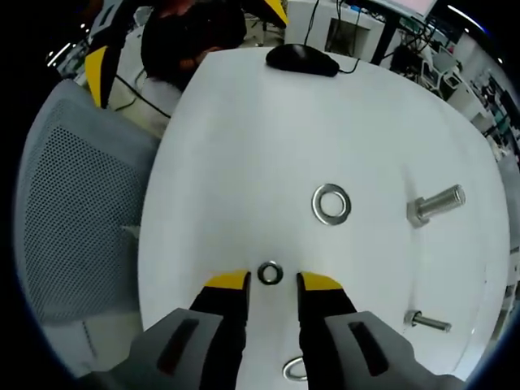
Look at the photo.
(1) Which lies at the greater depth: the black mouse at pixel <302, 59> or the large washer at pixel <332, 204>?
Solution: The black mouse.
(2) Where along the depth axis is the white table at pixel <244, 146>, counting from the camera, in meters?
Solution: 0.155 meters.
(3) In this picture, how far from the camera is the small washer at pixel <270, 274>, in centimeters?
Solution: 12.1 centimeters.
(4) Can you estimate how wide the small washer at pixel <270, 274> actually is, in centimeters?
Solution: 1.9 centimeters.
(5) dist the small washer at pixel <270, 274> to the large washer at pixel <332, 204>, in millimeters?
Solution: 75 millimeters.
